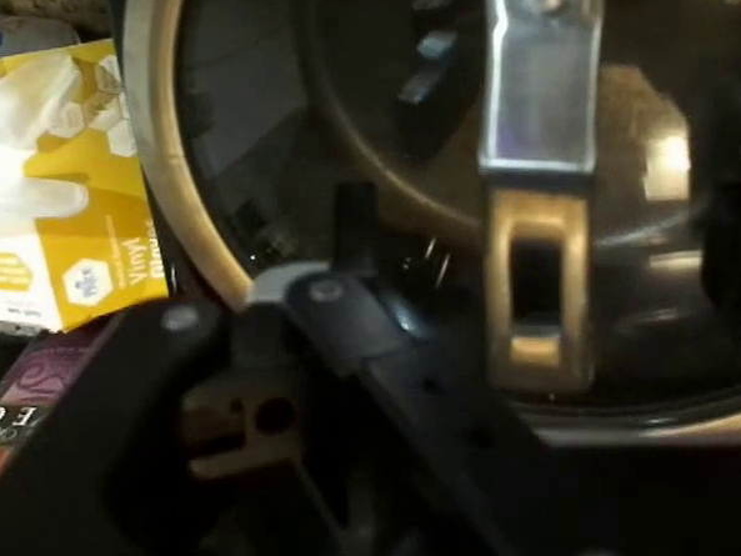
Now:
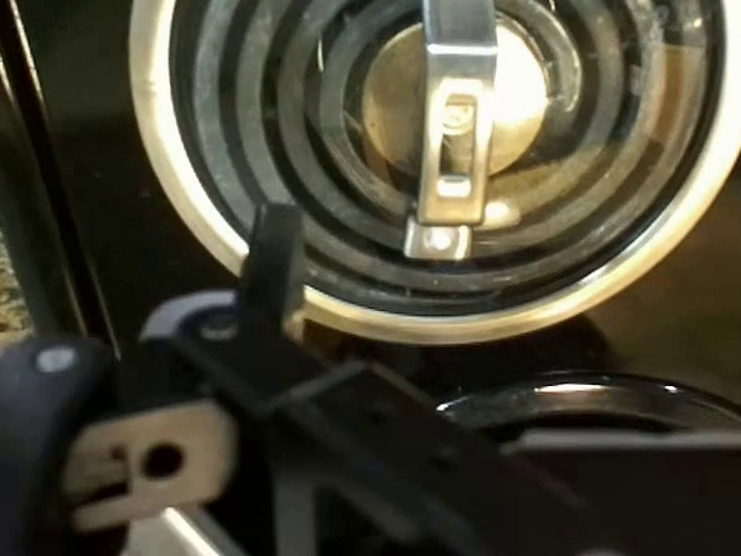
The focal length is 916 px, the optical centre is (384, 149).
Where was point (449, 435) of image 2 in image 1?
on the gripper
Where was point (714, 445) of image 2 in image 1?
on the gripper
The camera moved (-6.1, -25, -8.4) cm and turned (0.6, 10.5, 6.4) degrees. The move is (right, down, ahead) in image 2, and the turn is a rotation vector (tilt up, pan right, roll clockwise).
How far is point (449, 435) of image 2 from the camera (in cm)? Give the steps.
Same point in image 1: it moves with the camera, so can't triangulate
Depth by eye ≈ 8.9 cm
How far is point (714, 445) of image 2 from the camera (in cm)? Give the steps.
Same point in image 1: it moves with the camera, so can't triangulate
Depth by eye ≈ 9.8 cm
